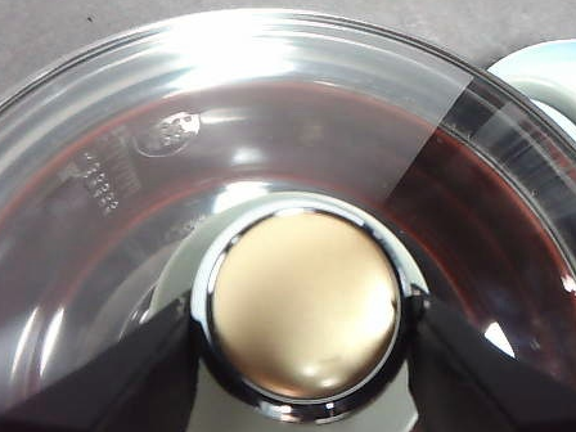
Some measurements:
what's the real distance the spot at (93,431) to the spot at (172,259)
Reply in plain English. The spot at (93,431) and the spot at (172,259) sit about 6.7 centimetres from each other.
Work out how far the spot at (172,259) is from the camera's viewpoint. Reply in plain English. In this image, the depth of the spot at (172,259) is roughly 14.2 centimetres.
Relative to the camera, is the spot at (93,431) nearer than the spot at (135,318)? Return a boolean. true
